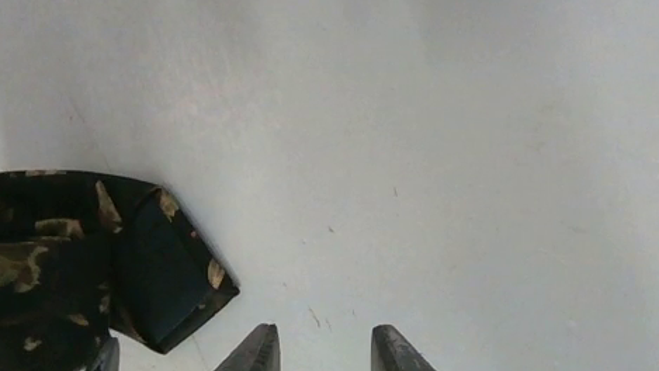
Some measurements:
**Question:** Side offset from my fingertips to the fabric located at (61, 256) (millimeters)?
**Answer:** 107 left

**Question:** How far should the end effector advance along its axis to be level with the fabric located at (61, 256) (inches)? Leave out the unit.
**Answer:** 3.0

